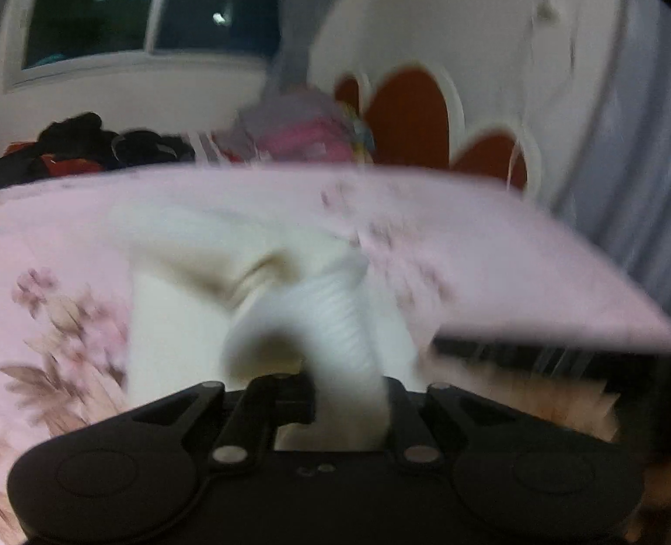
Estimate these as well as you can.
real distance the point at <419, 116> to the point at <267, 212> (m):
1.15
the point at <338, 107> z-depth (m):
1.37
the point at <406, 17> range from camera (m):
1.28
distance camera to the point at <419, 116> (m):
1.26
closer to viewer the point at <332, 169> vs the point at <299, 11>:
point at <332, 169>
